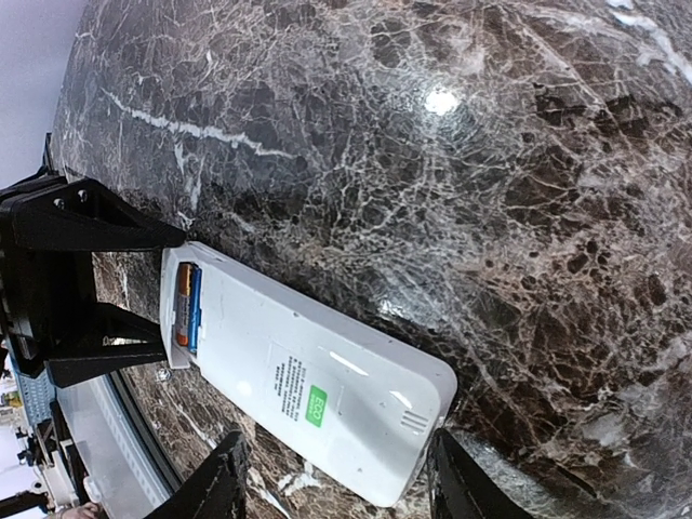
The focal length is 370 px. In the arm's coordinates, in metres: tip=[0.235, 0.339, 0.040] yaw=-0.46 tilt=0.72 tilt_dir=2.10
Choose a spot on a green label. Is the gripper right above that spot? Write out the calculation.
Green label: pixel (318, 397)
Where the gripper would land: (358, 433)
Error right in the image ≈ -0.015 m
Error up in the image ≈ 0.008 m
Image right, in the arm's axes = (cos(yaw), sin(yaw)) = (cos(-0.46), sin(-0.46)) = (0.896, -0.444)
Image up, in the arm's axes = (-sin(yaw), cos(yaw)) = (0.444, 0.896)
Move = error right × image right + error up × image up = -0.015 × (0.896, -0.444) + 0.008 × (0.444, 0.896) = (-0.010, 0.014) m
Goal = tip + move = (0.235, 0.339) + (-0.010, 0.014) = (0.225, 0.353) m
Distance to move = √((-0.010)² + 0.014²) = 0.017 m
Lined up (within 0.02 m)? 0.017 < 0.02, so yes
